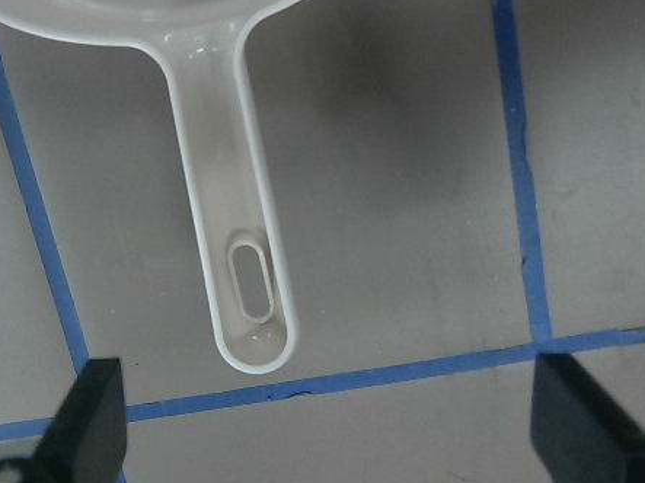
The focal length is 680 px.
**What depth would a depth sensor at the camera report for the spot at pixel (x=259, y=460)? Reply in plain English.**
The spot at pixel (x=259, y=460) sits 378 millimetres from the camera.

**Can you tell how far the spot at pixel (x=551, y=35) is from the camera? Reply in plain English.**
The spot at pixel (x=551, y=35) has a depth from the camera of 312 millimetres.

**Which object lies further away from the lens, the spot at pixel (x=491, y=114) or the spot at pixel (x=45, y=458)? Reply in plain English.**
Of the spot at pixel (x=491, y=114) and the spot at pixel (x=45, y=458), the one with the larger depth is the spot at pixel (x=491, y=114).

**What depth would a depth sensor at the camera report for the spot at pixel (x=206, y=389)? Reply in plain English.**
The camera sees the spot at pixel (x=206, y=389) at a depth of 365 millimetres.

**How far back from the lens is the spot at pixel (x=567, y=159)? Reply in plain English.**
From the look of it, the spot at pixel (x=567, y=159) is 330 millimetres from the camera.

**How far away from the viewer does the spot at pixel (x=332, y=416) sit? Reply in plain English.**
Relative to the camera, the spot at pixel (x=332, y=416) sits at a depth of 370 millimetres.

